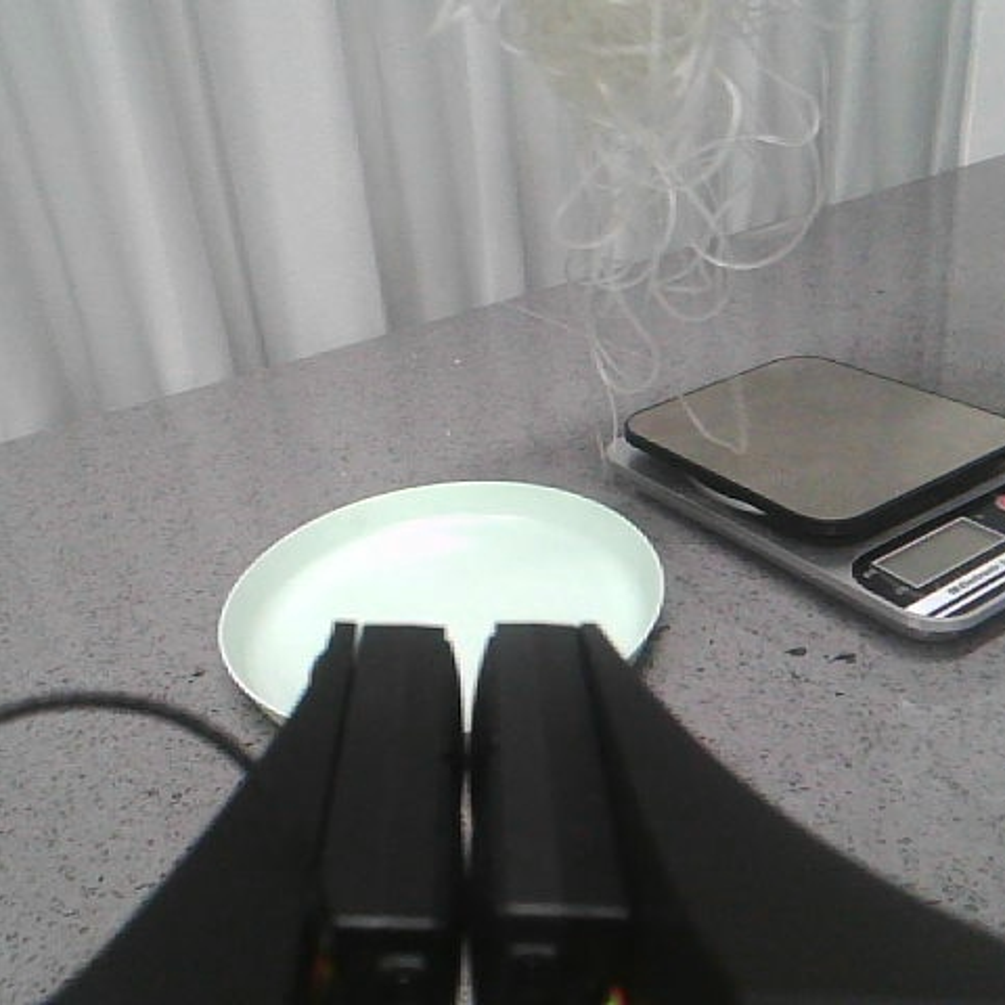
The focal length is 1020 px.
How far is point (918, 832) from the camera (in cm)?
31.5
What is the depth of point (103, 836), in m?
0.359
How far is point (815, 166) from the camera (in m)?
0.996
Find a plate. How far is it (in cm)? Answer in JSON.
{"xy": [463, 555], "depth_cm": 48.6}
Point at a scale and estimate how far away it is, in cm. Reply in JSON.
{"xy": [999, 532], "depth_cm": 41.5}
